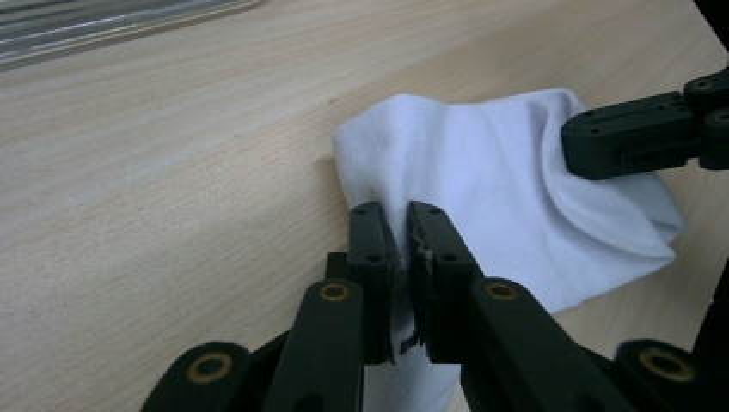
Determine the distance from point 458,62 to the cloth at pixel 508,187. 7.4 centimeters.
Quick check: how far is point 207,325 from point 176,28? 9.3 centimeters.
Identify whichever of point 176,28 and point 482,371 lies farther from the camera. Point 176,28.
In this picture, how far from the camera is the cloth at pixel 508,187? 13.2 centimeters.
Can you tell how far point 281,325 is from the camera? 10.8 centimeters.
Who's farther from the camera here, point 291,186 or point 207,325? Point 291,186.
